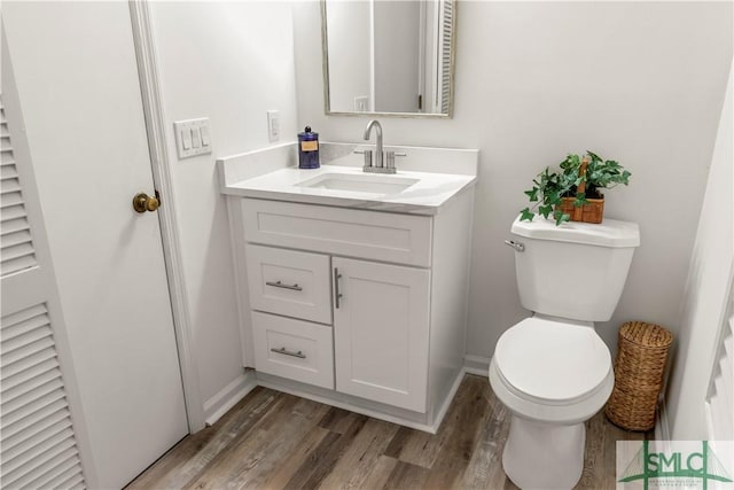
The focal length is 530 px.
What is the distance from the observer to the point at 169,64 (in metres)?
1.67

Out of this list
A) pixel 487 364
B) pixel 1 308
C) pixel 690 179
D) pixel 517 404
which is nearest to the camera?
pixel 1 308

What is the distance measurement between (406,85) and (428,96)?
0.11m

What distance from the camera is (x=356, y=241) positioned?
1832 mm

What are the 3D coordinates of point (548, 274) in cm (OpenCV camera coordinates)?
(63, 10, 185)

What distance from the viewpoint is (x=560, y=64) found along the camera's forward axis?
6.25 feet

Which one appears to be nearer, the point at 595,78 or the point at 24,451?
the point at 24,451

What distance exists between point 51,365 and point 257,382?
101 centimetres

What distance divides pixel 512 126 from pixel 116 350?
1577mm

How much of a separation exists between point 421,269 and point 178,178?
86cm

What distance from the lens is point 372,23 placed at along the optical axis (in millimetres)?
2145

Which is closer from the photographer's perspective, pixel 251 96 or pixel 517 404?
pixel 517 404

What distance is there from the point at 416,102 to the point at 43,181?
1.36 meters

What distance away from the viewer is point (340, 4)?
2.16m

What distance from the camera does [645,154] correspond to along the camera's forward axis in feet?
6.14

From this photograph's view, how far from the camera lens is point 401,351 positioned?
190cm

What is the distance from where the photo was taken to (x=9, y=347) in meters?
1.29

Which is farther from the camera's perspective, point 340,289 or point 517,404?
point 340,289

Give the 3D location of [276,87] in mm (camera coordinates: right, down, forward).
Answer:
(-373, -651, 2207)

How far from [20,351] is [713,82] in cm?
218

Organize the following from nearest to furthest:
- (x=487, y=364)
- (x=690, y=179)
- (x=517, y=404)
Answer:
1. (x=517, y=404)
2. (x=690, y=179)
3. (x=487, y=364)

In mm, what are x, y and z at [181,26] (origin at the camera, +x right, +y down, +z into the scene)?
(-589, -692, 1692)

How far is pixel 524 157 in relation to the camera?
204 centimetres
